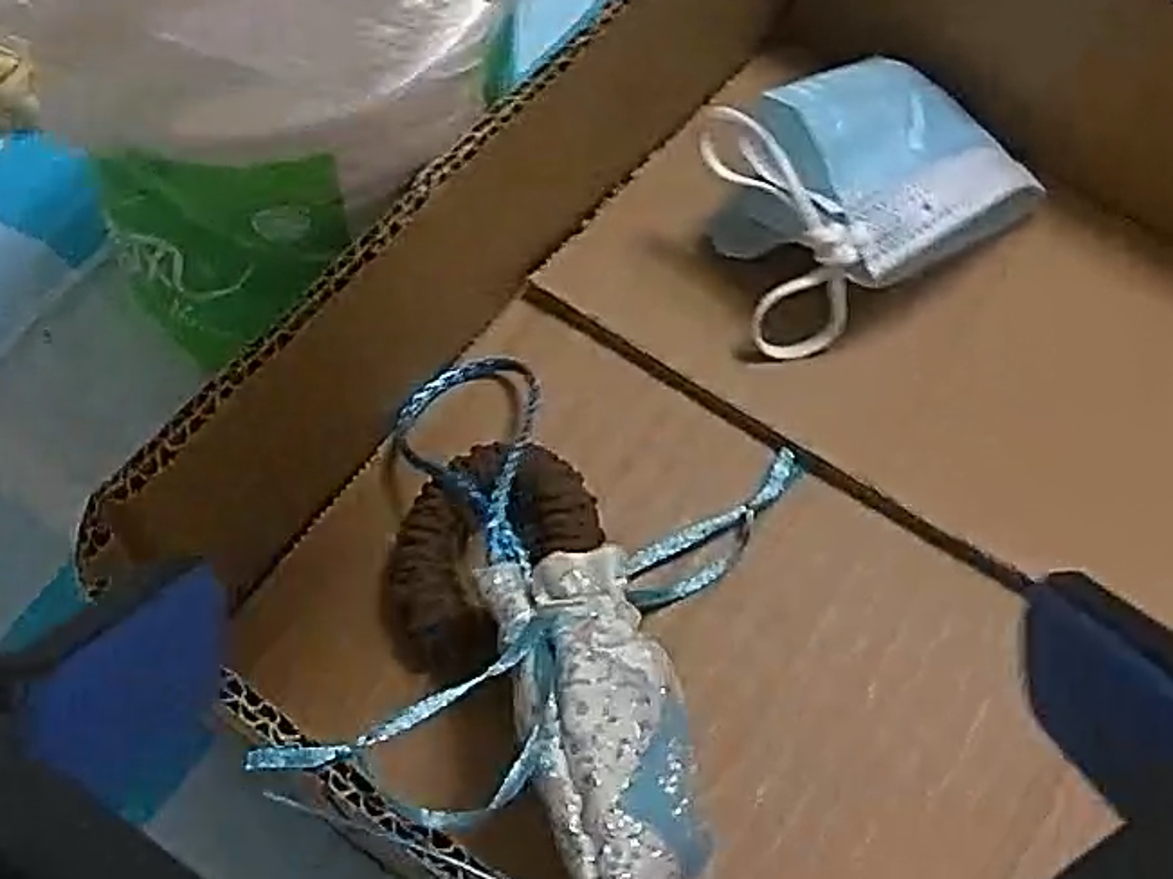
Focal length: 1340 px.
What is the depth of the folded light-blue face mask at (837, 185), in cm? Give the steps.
Actual size ≈ 6.7 cm
Edges: (724, 258), (960, 106)
Apparent size = √((960 − 724)² + (258 − 106)²) = 281 px
Depth = focal length × actual size ÷ apparent size = 1340 × 6.7 ÷ 281 = 32.0 cm
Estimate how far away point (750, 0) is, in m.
0.336
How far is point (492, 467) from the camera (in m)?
0.262
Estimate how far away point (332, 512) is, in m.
0.273
